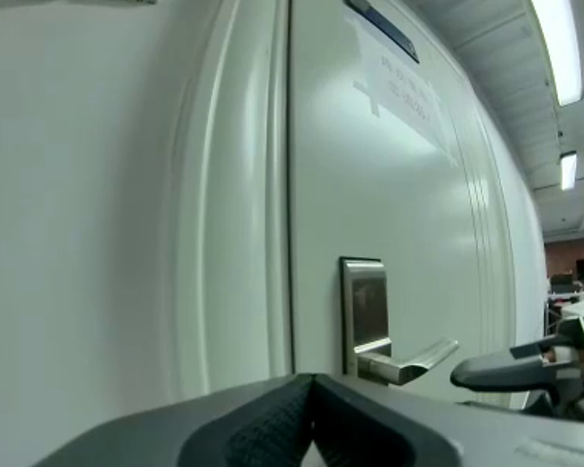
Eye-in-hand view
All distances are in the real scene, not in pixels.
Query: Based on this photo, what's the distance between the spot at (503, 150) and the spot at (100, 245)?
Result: 192.1 centimetres.
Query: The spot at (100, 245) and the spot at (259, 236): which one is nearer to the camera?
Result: The spot at (100, 245).
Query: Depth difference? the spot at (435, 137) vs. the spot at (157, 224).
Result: 29.5 centimetres.
